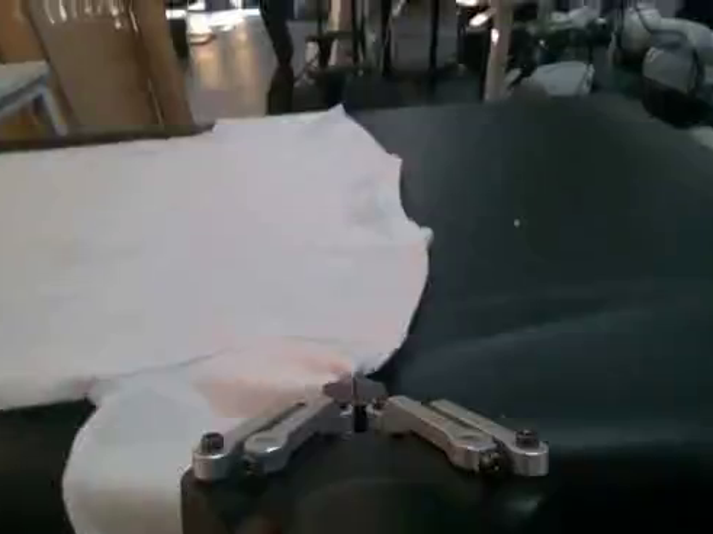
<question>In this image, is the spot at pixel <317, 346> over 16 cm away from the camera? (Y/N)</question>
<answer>Y.</answer>
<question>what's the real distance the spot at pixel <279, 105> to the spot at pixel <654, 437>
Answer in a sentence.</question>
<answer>Going straight from the spot at pixel <279, 105> to the spot at pixel <654, 437> covers 160.6 cm.</answer>
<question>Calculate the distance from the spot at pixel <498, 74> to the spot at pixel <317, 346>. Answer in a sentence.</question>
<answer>The straight-line distance between the spot at pixel <498, 74> and the spot at pixel <317, 346> is 173.0 cm.</answer>
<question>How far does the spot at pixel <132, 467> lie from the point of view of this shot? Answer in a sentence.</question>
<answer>The spot at pixel <132, 467> appears at a camera distance of 22.6 cm.</answer>
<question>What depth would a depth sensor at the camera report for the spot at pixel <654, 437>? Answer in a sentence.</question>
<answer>The camera depth at the spot at pixel <654, 437> is 26.3 cm.</answer>
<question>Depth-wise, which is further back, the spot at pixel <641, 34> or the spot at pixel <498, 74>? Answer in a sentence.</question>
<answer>Between the spot at pixel <641, 34> and the spot at pixel <498, 74>, the one lying at greater depth is the spot at pixel <498, 74>.</answer>
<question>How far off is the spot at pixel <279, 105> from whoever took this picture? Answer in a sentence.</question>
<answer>In camera coordinates, the spot at pixel <279, 105> has a depth of 166.1 cm.</answer>
